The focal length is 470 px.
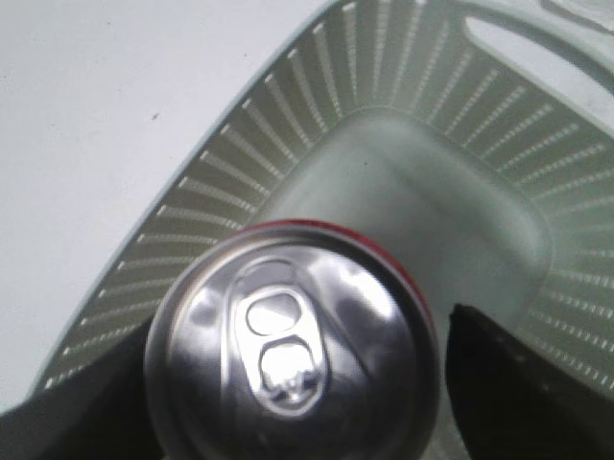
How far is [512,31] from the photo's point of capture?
240 mm

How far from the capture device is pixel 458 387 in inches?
4.39

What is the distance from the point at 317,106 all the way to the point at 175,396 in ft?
0.46

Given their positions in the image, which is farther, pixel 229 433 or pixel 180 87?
pixel 180 87

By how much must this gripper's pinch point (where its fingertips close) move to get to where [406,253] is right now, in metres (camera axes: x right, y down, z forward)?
(0.044, -0.014, 0.099)

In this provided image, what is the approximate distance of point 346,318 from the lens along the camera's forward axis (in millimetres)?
92

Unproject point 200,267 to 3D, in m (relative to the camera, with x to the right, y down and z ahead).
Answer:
(-0.022, 0.011, 0.096)

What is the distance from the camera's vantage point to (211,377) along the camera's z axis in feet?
0.29

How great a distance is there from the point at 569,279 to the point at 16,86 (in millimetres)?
282

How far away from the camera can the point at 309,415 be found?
8.5cm

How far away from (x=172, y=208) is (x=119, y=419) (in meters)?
0.09

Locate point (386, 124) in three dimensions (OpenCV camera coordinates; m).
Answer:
(0.037, -0.043, 0.222)

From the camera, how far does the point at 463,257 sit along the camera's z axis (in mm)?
218

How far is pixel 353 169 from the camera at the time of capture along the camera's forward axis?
0.730ft

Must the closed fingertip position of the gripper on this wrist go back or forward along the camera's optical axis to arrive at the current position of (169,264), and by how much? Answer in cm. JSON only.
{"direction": "forward", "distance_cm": 5.8}

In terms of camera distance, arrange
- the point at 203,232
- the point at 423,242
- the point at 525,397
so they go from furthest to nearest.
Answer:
the point at 423,242 > the point at 203,232 > the point at 525,397

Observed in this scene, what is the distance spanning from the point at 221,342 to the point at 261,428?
0.02 meters

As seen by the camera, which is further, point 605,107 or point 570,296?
point 605,107

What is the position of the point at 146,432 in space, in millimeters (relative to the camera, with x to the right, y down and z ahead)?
(-31, 43, 93)

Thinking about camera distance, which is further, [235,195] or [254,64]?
[254,64]

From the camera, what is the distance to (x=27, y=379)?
0.24 metres

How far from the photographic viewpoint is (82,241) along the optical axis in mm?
240

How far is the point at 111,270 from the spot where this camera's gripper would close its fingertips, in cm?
7.2

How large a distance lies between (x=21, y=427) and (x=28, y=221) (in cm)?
20.2

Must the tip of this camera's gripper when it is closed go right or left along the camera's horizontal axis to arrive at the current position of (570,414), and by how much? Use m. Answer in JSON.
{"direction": "right", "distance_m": 0.038}

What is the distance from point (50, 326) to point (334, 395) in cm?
20.3

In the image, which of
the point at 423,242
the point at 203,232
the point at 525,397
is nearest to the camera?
the point at 525,397
